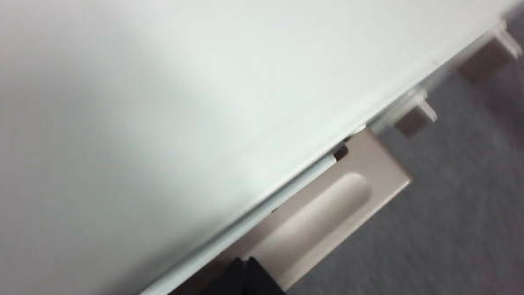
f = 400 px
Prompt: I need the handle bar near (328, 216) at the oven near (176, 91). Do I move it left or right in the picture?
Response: left

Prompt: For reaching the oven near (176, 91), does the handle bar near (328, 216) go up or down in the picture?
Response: up

